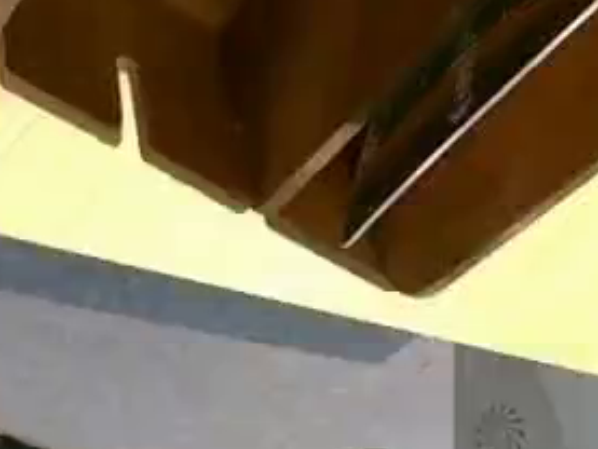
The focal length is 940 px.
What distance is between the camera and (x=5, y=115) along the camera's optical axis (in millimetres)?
324

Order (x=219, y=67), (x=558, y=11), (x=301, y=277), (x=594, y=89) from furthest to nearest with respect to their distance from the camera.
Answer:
(x=301, y=277), (x=219, y=67), (x=594, y=89), (x=558, y=11)

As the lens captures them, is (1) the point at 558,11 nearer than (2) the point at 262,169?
Yes

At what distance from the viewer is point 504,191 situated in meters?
0.171

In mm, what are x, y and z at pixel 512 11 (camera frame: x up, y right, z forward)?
(31, 31, 136)

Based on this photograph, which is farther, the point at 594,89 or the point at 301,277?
the point at 301,277

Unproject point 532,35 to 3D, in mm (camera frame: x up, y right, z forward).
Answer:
(25, 31, 123)

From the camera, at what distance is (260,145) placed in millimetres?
191

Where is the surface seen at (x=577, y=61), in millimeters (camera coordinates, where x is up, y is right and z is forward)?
(30, 50, 165)

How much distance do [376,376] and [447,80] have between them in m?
2.335

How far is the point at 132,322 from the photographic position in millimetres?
2019

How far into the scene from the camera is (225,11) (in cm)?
21.7

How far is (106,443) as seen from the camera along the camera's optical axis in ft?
7.975

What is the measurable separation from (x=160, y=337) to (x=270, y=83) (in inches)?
76.12

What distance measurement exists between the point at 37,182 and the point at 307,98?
195 millimetres

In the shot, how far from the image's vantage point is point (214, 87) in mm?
204

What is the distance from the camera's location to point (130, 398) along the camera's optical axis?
7.451 feet

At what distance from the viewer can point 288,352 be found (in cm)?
223.8

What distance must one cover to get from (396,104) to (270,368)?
2.163m

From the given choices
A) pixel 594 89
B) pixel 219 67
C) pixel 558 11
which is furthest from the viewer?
pixel 219 67

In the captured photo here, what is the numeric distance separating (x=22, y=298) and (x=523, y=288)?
154.8cm
